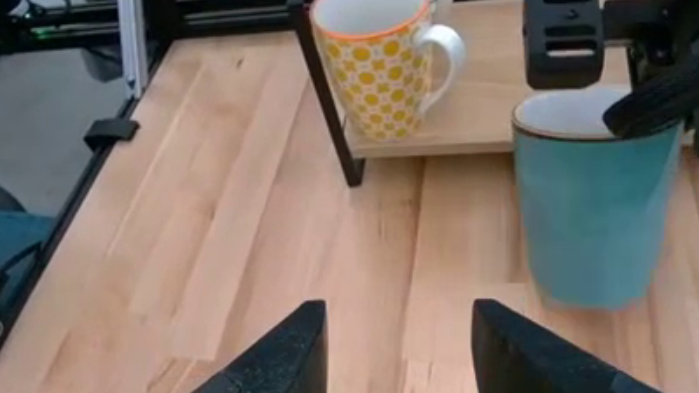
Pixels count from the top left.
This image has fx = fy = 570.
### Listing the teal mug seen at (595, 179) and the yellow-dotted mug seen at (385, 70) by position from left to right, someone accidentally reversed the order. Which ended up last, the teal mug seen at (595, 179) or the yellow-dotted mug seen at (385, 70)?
the yellow-dotted mug

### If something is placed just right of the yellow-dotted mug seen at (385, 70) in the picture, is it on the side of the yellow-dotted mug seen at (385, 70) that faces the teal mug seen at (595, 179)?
yes

